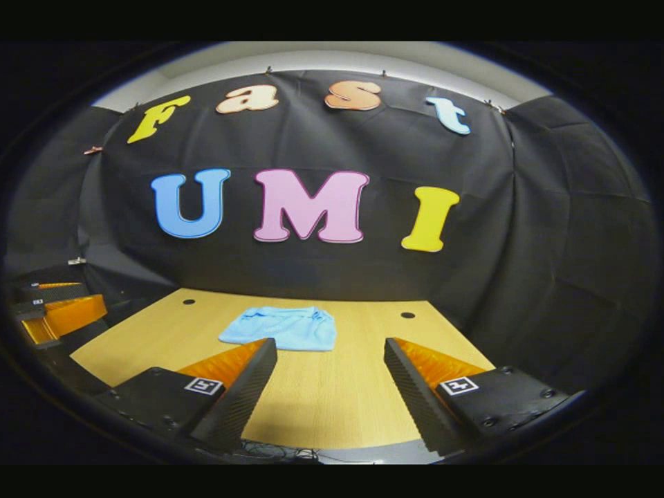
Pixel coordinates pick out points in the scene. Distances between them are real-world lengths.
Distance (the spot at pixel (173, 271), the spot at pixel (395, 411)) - 101 centimetres
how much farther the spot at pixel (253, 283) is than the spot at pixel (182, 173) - 24 centimetres
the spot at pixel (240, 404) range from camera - 6 centimetres
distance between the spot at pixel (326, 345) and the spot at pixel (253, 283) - 42 centimetres
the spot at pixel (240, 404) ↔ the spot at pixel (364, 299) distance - 81 centimetres
